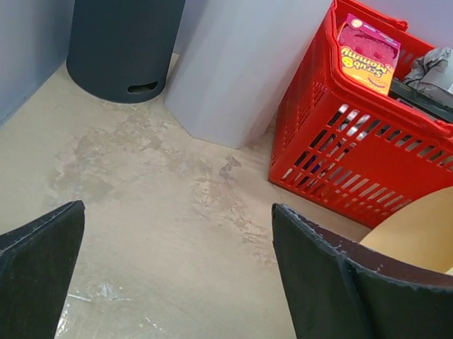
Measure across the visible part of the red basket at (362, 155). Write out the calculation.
True size: about 35.5 cm
Edge pixels: (336, 211), (415, 38)
Apparent size = sqrt((415 - 336)^2 + (211 - 38)^2) = 190 px
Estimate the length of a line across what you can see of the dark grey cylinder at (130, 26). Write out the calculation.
True size: about 16.3 cm
Edge pixels: (73, 19), (176, 32)
Apparent size = sqrt((176 - 73)^2 + (32 - 19)^2) = 104 px
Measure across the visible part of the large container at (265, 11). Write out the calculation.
True size: about 16.5 cm
Edge pixels: (200, 19), (297, 68)
Apparent size = sqrt((297 - 200)^2 + (68 - 19)^2) = 109 px
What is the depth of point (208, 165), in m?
0.55
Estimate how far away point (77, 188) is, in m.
0.44
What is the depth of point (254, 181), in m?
0.56
